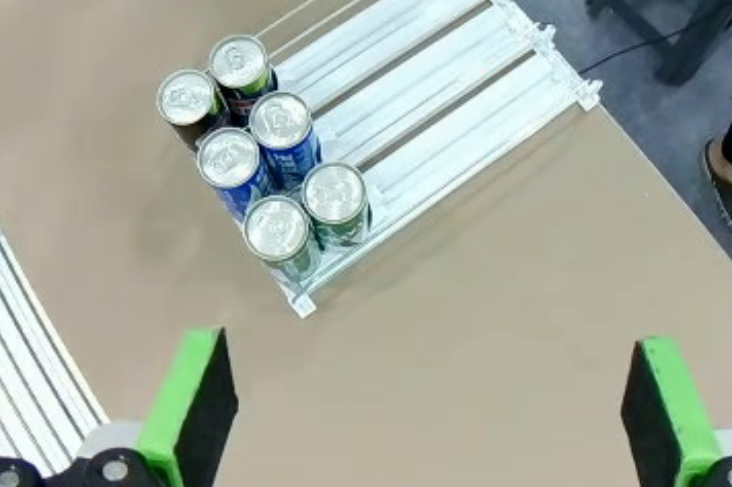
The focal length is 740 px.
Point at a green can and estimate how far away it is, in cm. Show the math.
Position in the image: (338, 204)
Opposite edges: (305, 204), (369, 204)
Apparent size = 369 − 305 = 64 px
Real size ≈ 5.1 cm
Distance = focal length × real size / apparent size = 740 × 5.1 / 64 = 59.0 cm
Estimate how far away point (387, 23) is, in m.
0.79
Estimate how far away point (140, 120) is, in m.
0.75
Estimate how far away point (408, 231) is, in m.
0.72
